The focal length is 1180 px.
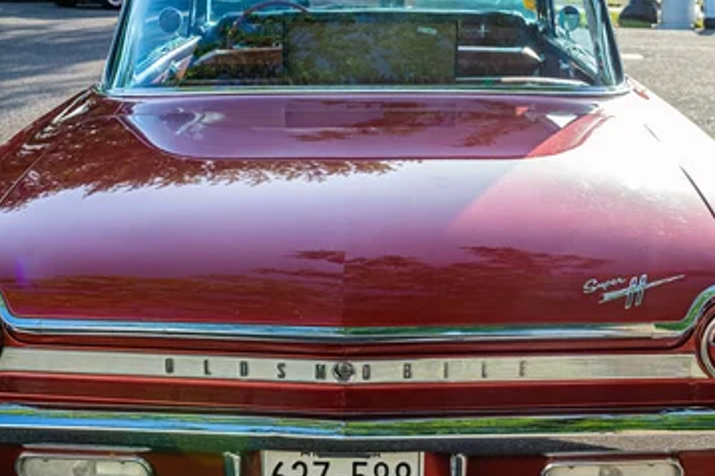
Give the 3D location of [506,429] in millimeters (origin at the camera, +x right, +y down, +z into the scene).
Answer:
(288, 368, 2275)

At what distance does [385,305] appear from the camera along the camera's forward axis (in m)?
2.23

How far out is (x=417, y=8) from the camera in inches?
150

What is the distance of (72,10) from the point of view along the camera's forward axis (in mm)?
20835

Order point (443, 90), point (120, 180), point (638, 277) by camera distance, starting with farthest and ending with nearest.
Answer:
point (443, 90)
point (120, 180)
point (638, 277)

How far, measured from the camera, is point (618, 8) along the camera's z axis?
2446cm

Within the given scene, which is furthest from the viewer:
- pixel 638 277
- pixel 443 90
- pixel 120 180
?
pixel 443 90

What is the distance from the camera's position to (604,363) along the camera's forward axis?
7.49 ft

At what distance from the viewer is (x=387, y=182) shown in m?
2.59

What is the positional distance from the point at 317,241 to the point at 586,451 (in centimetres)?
66

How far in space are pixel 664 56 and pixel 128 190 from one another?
1337 centimetres

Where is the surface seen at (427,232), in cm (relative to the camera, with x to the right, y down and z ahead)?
(14, -1, 235)

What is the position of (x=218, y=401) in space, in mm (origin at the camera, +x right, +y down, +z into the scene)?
(-273, 320, 2308)

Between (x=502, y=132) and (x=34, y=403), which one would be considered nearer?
(x=34, y=403)

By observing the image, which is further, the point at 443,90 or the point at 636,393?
the point at 443,90

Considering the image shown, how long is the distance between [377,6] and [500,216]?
160 centimetres

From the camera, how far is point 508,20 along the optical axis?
3818mm

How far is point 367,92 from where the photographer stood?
11.2ft

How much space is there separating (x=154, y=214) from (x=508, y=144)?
0.92m

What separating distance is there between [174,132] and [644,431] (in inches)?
56.9

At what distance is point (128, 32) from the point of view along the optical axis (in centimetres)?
364

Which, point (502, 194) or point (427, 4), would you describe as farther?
point (427, 4)

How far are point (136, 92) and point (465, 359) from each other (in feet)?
5.43
